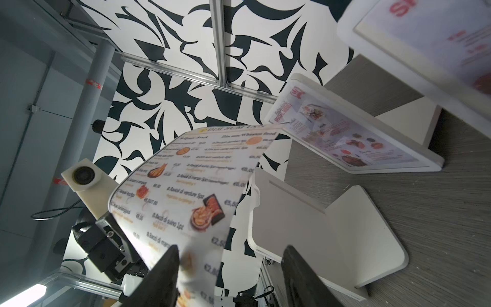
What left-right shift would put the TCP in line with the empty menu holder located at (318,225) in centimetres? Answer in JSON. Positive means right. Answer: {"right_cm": 16}
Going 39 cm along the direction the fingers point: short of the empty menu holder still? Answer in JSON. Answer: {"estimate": false}
